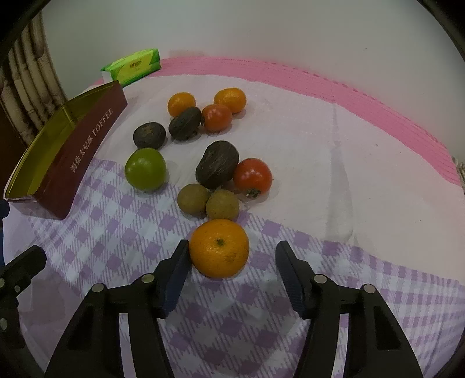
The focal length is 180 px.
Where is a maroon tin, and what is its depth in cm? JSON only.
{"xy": [87, 145], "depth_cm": 16.4}
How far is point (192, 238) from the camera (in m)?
0.107
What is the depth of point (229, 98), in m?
0.182
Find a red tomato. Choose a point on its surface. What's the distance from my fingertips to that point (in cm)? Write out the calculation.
Where the fingertips would meet: at (234, 246), depth ~ 12.9 cm
Red tomato: at (252, 176), depth ~ 12.7 cm
Forward = object depth - fingertip depth = 12.7 - 12.9 = -0.2 cm
Right of the fingertips ~ 1.2 cm
Down from the fingertips ~ -5.1 cm
Distance = sqrt(forward**2 + right**2 + down**2) = sqrt((-0.2)**2 + 1.2**2 + (-5.1)**2) = 5.2 cm
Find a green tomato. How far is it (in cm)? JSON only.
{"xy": [145, 169], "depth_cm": 12.8}
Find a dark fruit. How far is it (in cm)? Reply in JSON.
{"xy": [217, 168], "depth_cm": 12.5}
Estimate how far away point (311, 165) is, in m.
0.167
